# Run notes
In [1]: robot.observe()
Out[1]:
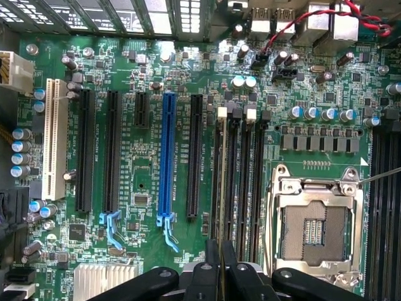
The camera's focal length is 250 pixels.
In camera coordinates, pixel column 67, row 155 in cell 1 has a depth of 188 millimeters.
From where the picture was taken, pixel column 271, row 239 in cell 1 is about 190 millimeters away.
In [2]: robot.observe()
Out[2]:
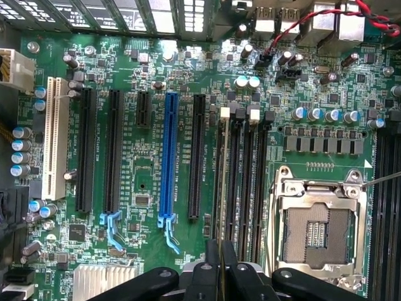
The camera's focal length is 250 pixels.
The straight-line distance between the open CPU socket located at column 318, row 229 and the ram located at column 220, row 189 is 82 millimeters.
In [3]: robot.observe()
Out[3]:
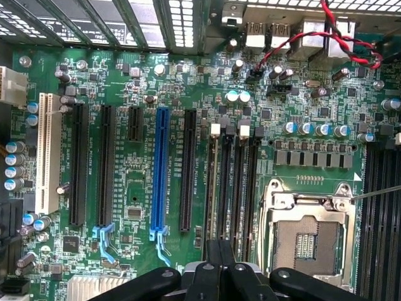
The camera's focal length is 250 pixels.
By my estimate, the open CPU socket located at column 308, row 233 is 194 millimeters from the camera.
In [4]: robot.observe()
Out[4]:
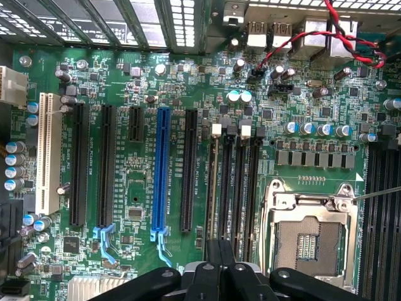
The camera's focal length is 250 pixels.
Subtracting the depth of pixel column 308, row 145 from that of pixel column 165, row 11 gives -62 millimeters.
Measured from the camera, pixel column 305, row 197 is 191 millimeters away.
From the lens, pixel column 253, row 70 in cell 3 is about 177 millimeters away.
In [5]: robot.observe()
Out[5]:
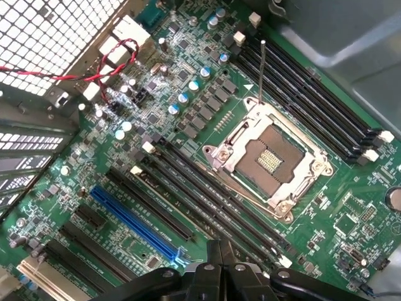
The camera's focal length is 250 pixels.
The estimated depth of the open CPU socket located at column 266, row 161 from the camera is 222 millimeters.
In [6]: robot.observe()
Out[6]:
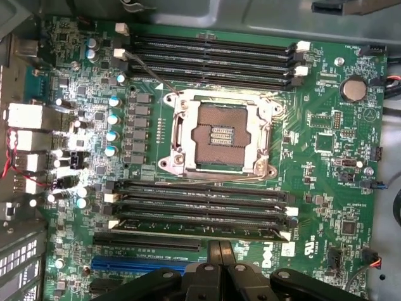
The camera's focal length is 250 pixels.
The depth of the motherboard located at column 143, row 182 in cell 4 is 191 millimeters.
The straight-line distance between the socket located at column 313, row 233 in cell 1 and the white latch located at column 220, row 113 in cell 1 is 118 millimeters.
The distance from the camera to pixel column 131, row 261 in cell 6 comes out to 212 millimeters.
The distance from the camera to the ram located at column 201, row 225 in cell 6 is 213 millimeters.
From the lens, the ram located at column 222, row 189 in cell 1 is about 189 millimeters away.
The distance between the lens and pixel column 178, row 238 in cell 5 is 220 millimeters.
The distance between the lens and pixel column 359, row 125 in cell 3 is 195 millimeters.
